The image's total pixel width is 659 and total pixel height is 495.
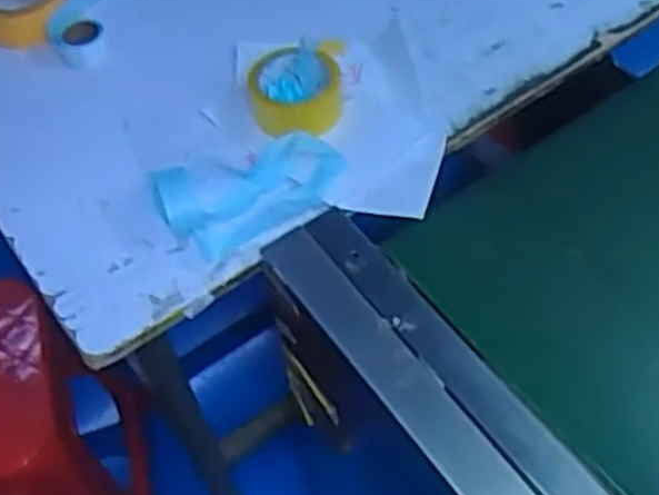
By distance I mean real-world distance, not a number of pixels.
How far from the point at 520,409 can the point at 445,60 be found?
46.3 centimetres

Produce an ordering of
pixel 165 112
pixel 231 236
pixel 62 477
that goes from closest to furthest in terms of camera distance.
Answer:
pixel 231 236, pixel 165 112, pixel 62 477

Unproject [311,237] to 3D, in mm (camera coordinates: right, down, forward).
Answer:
(-17, -10, 851)

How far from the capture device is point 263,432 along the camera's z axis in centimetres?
130.8

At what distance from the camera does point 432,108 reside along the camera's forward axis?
958 mm

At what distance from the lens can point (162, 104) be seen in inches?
39.59

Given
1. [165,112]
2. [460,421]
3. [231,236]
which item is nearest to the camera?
[460,421]

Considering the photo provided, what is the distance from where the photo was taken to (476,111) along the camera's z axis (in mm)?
956

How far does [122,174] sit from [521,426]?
49.5 cm

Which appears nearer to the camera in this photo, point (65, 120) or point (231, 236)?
point (231, 236)

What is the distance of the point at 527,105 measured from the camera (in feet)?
3.203

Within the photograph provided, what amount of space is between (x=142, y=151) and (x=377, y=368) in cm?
36.0

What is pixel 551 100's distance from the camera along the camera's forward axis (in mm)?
978

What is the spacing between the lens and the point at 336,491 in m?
1.485

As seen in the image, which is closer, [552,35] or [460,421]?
[460,421]

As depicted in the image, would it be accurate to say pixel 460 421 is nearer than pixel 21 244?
Yes

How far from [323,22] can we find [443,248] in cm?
54.9

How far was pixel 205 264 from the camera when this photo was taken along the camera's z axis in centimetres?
86.1

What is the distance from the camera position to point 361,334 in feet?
2.582

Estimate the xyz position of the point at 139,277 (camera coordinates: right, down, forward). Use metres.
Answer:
(-0.183, 0.029, 0.865)

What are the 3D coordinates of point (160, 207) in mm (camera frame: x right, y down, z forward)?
(-167, -40, 887)

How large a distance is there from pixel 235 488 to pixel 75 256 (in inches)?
27.30

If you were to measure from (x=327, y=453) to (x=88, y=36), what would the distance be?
0.801 m
